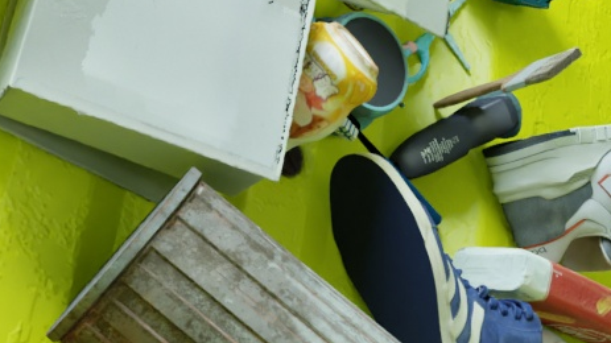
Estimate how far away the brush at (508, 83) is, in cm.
93.0
